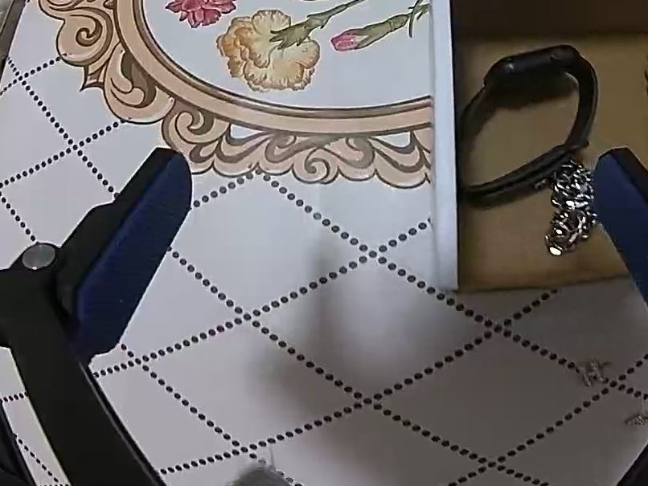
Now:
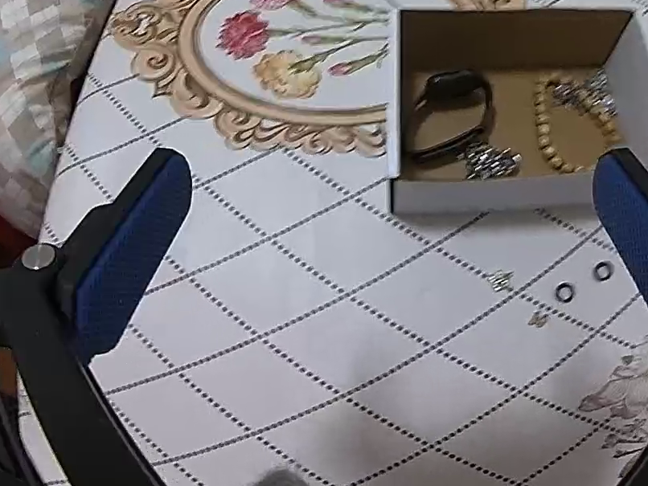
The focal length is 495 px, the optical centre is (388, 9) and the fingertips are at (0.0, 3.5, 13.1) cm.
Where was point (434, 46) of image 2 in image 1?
[501, 4]
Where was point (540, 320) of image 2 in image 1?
[641, 416]
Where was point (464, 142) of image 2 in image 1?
[549, 165]
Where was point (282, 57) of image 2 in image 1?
[260, 22]
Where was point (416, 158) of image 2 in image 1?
[479, 197]
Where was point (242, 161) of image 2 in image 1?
[202, 194]
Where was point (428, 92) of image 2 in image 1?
[492, 81]
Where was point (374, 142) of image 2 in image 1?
[405, 163]
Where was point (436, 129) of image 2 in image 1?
[503, 141]
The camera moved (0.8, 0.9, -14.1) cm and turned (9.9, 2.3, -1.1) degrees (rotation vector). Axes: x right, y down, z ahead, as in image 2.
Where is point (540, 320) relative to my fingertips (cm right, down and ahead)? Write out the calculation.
In image 1: (641, 416)
Lens distortion: too large to triangulate
Estimated depth ≈ 25.1 cm
Right of the camera ≈ 9.4 cm
Down from the camera ≈ 19.2 cm
Offset = (right, down, depth) − fingertips = (9.4, 19.2, 25.1) − (0.0, 3.5, 13.1) = (9.4, 15.7, 12.0) cm
If I closed now, would that point be between the fingertips? no
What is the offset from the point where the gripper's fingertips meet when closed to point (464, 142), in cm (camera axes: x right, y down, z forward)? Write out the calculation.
In image 1: (549, 165)
Lens distortion: significant, but it mostly cancels in the depth
Without the rotation = (549, 165) rotated by (-9.9, -2.3, 1.1) degrees = (534, 266)
Disparity in y = 266 − 142 = 124 px
Pixels from centre = 266 − 9 = 257 px
Depth = (focal length × move down − pixels from centre × move ahead) / disparity = (495 × 0.9 − 257 × (-14.1)) / 124 = (445.5 − (-3623.7)) / 124 = 4069.2 / 124 = 32.8 cm
Right of the camera ≈ 5.2 cm
Down from the camera ≈ 9.2 cm
Offset = (right, down, depth) − fingertips = (5.2, 9.2, 32.8) − (0.0, 3.5, 13.1) = (5.2, 5.7, 19.7) cm
If I closed now, would that point be between the fingertips? no
